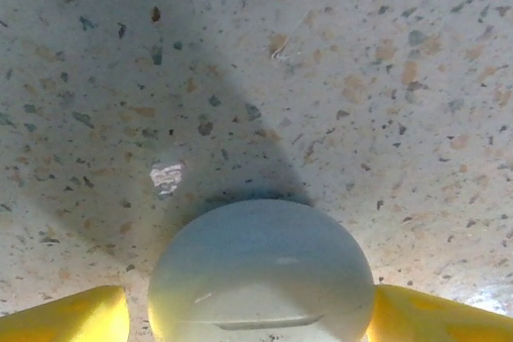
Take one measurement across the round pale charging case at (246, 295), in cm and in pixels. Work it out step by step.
Actual span ≈ 4.6 cm
Edge pixels: (148, 295), (374, 295)
Span in pixels = 374 − 148 = 226 px
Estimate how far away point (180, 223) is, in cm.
9.0
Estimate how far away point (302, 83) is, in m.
0.075
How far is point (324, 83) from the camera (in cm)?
7.5
